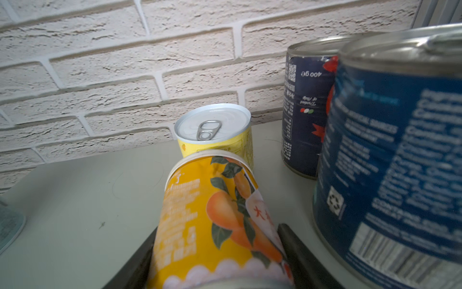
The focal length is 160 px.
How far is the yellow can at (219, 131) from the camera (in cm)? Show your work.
True size: about 7.6 cm
Edges: (174, 124), (251, 137)
Apparent size = sqrt((251 - 174)^2 + (137 - 124)^2) = 78 px
Distance from the camera = focal length * true size / apparent size = 160 * 7.6 / 78 = 15.6 cm
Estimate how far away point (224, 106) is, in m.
0.178
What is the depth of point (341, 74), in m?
0.077
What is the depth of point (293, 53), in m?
0.127
